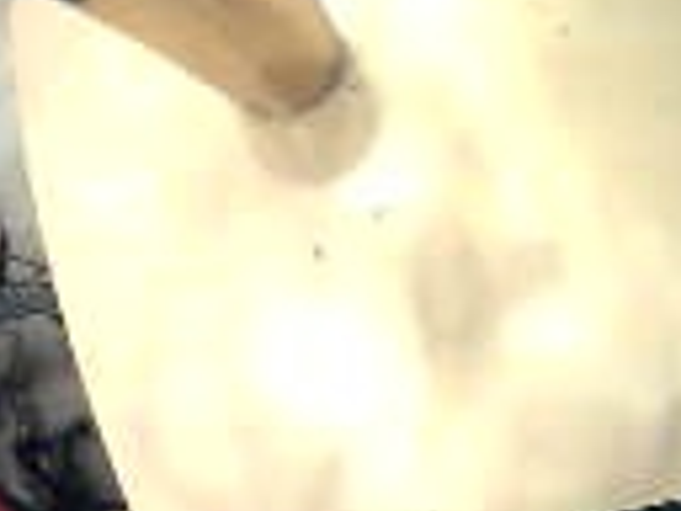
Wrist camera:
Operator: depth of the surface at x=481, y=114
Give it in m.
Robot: Approximately 0.307 m.
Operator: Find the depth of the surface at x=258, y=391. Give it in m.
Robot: Approximately 0.337 m.
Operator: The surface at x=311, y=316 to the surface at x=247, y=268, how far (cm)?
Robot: Approximately 7.0 cm.
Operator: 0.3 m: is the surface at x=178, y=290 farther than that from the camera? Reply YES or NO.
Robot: YES.
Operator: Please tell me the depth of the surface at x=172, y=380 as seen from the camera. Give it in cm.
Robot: Approximately 35.5 cm.
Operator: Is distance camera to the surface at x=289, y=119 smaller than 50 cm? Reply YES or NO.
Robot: YES.
